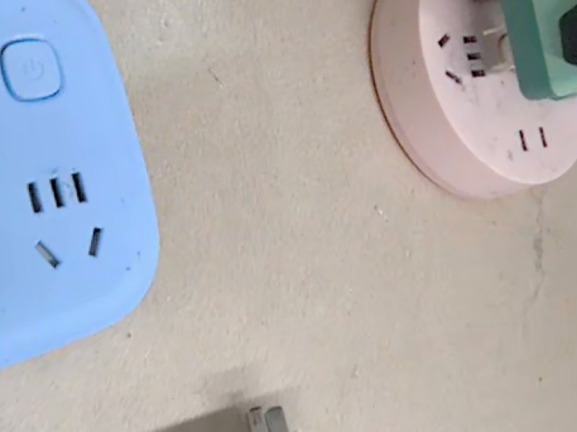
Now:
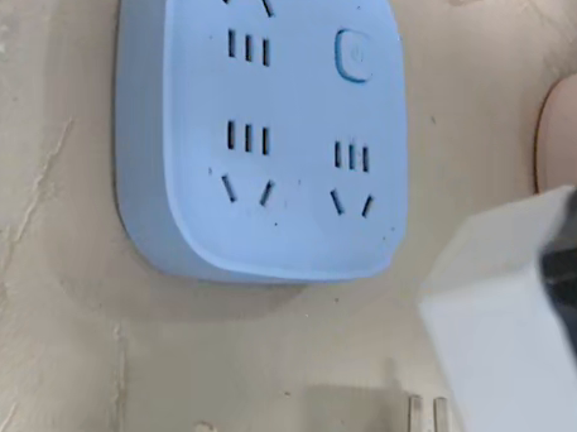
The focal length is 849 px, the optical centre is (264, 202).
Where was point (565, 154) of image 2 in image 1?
[401, 66]
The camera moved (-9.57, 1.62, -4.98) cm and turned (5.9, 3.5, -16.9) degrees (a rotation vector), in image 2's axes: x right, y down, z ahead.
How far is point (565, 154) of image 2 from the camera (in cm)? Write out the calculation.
Match in image 1: (401, 66)
Lens distortion: small, but non-square pixels can throw off triangulation
Depth ~ 37.8 cm
